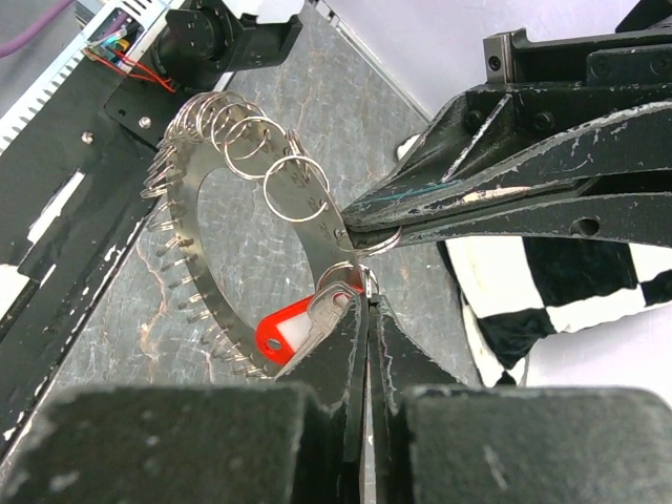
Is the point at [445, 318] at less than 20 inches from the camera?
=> No.
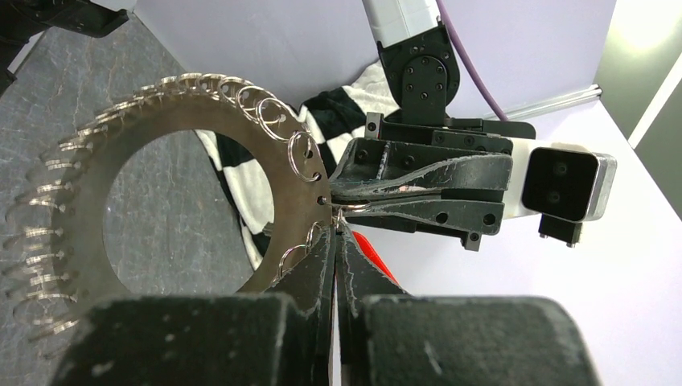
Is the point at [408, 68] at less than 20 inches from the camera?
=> Yes.
